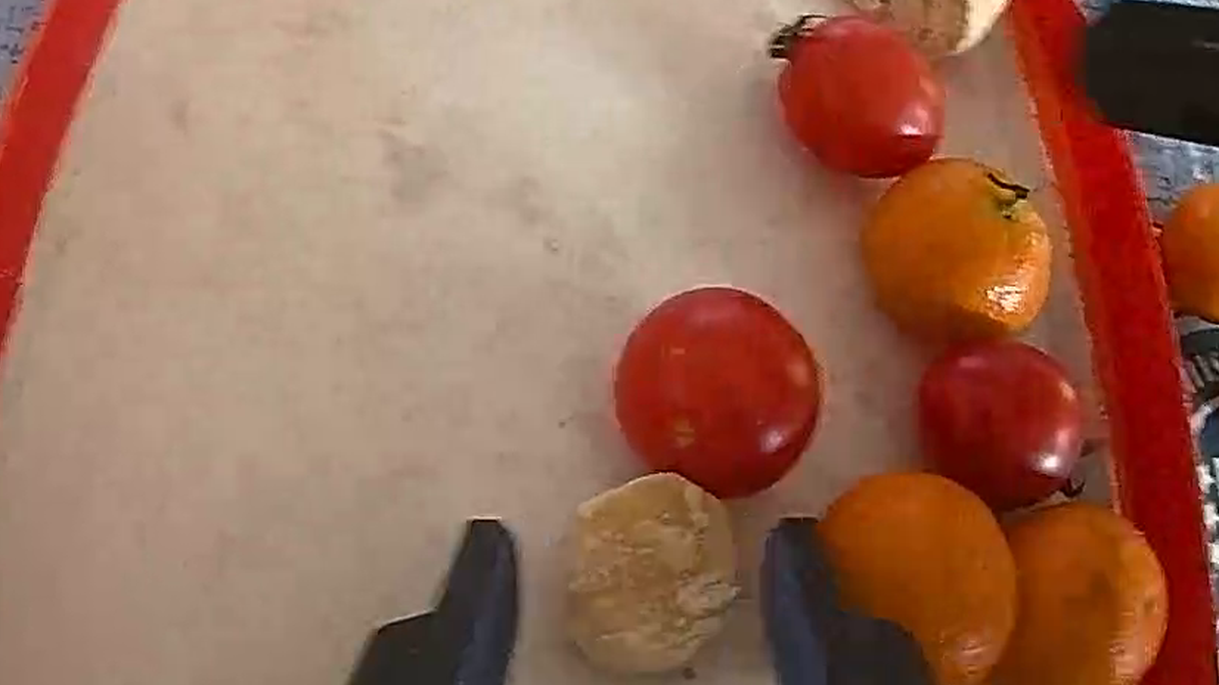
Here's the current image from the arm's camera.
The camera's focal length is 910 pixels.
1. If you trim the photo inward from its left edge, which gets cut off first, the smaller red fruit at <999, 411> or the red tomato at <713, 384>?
the red tomato
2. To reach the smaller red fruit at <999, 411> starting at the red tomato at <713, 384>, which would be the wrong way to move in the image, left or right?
left
